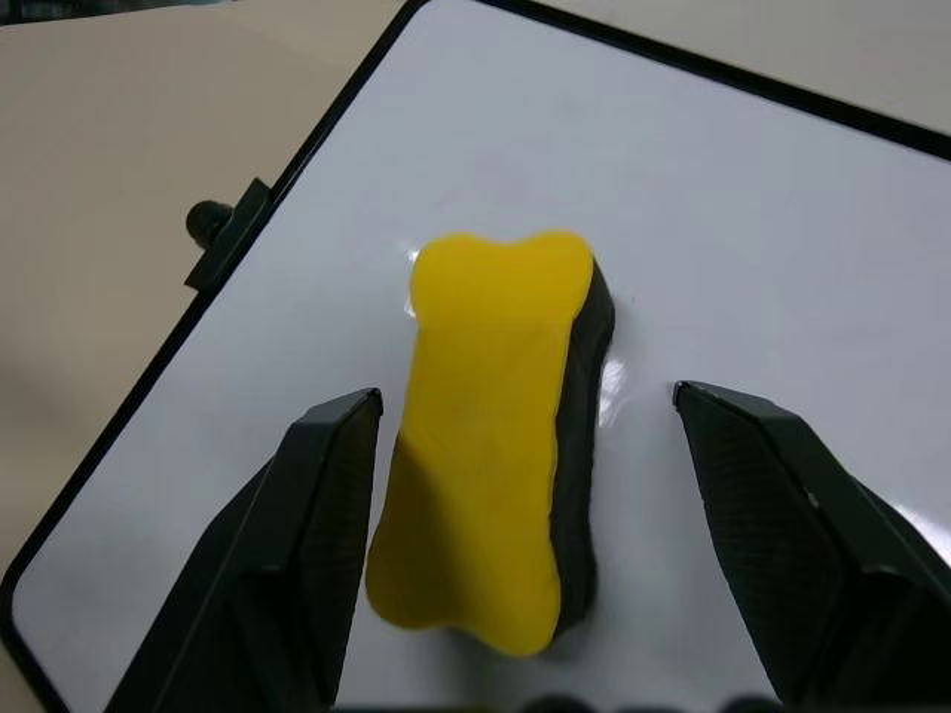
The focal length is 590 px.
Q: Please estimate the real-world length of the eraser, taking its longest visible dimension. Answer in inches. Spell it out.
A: three inches
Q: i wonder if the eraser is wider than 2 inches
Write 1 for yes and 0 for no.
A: 0
